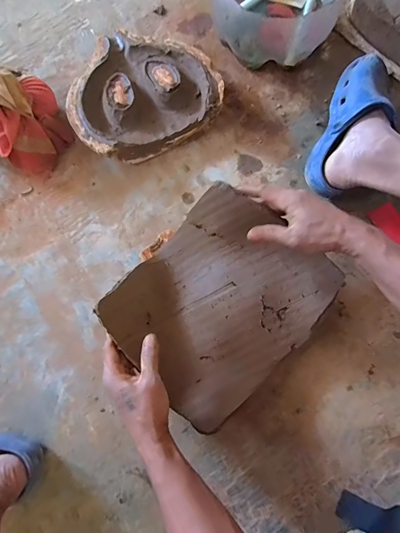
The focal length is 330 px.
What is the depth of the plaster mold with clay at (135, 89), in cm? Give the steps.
Edge pixels: (65, 99), (223, 99)
Physical size ~ 30.1 cm
Size in the image = 223 - 65 = 158 px
Depth = focal length * physical size / size in the image = 330 * 30.1 / 158 = 62.9 cm
